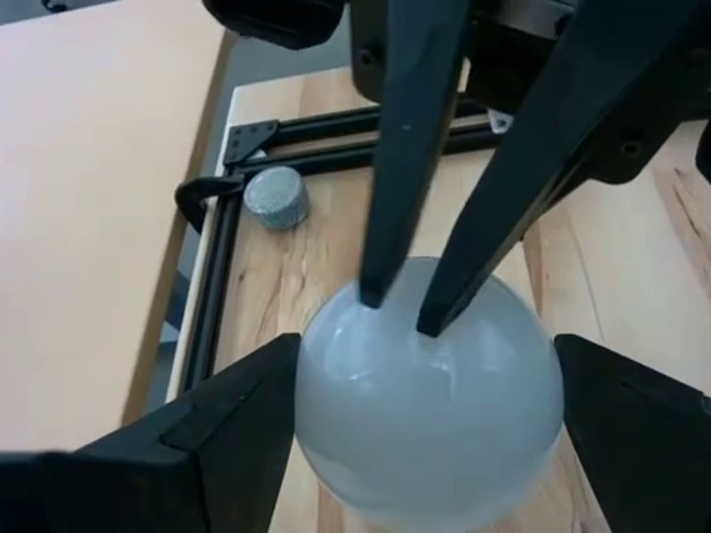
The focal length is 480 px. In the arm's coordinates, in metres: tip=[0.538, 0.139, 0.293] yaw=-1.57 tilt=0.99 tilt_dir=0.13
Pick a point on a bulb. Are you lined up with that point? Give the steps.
Bulb: pixel (425, 393)
Where the gripper would land if lowered straight down: (430, 354)
Gap right in the image ≈ -0.001 m
Gap up in the image ≈ -0.014 m
Image right, in the arm's axes = (cos(yaw), sin(yaw)) = (cos(-1.57), sin(-1.57)) = (0.001, -1.000)
Image up, in the arm's axes = (-sin(yaw), cos(yaw)) = (1.000, 0.001)
Move = gap right * image right + gap up * image up = -0.001 * (0.001, -1.000) + (-0.014) * (1.000, 0.001) = (-0.014, 0.001) m
New position = tip + move = (0.538, 0.139) + (-0.014, 0.001) = (0.524, 0.140) m
Length of the move = sqrt((-0.014)^2 + 0.001^2) = 0.014 m
Lined up (within 0.02 m)? 0.014 < 0.02, so yes
